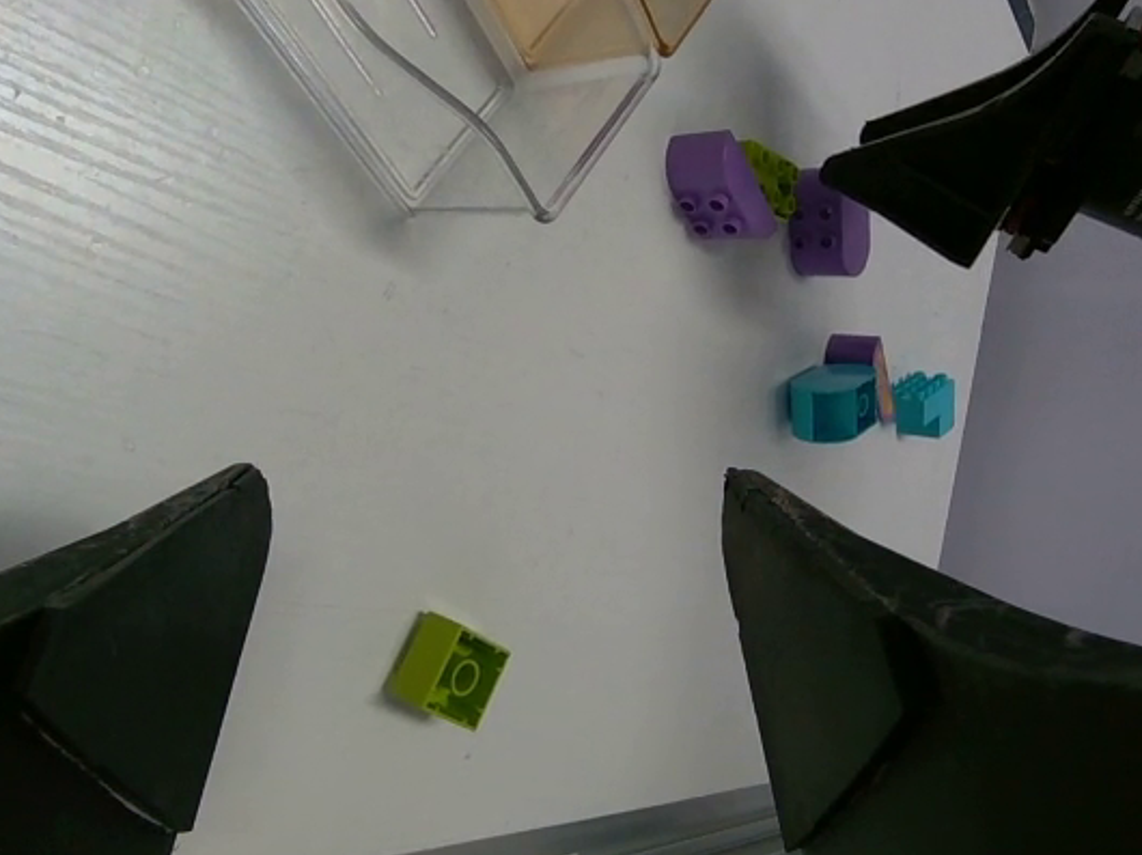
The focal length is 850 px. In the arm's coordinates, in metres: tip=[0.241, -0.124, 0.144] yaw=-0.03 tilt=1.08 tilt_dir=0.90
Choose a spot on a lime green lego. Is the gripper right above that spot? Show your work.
Lime green lego: pixel (776, 173)
Spot straight below the gripper: (154, 418)
Offset right in the image ≈ 0.308 m
Offset up in the image ≈ 0.098 m
Image right, in the arm's axes = (cos(yaw), sin(yaw)) = (cos(-0.03), sin(-0.03)) = (1.000, -0.030)
Image up, in the arm's axes = (-sin(yaw), cos(yaw)) = (0.030, 1.000)
Move = offset right · image right + offset up · image up = 0.308 · (1.000, -0.030) + 0.098 · (0.030, 1.000) = (0.311, 0.089) m
Target = tip + move = (0.241, -0.124) + (0.311, 0.089) = (0.552, -0.035) m
Distance to move = √(0.311² + 0.089²) = 0.323 m
Lined up (within 0.02 m)? 0.323 ≥ 0.02, so no
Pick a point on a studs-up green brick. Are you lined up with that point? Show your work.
Studs-up green brick: pixel (444, 675)
Spot straight below the gripper: (154, 418)
Offset right in the image ≈ 0.094 m
Offset up in the image ≈ -0.102 m
Image right, in the arm's axes = (cos(yaw), sin(yaw)) = (cos(-0.03), sin(-0.03)) = (1.000, -0.030)
Image up, in the arm's axes = (-sin(yaw), cos(yaw)) = (0.030, 1.000)
Move = offset right · image right + offset up · image up = 0.094 · (1.000, -0.030) + (-0.102) · (0.030, 1.000) = (0.091, -0.105) m
Target = tip + move = (0.241, -0.124) + (0.091, -0.105) = (0.332, -0.229) m
Distance to move = √(0.091² + (-0.105)²) = 0.139 m
Lined up (within 0.02 m)? 0.139 ≥ 0.02, so no
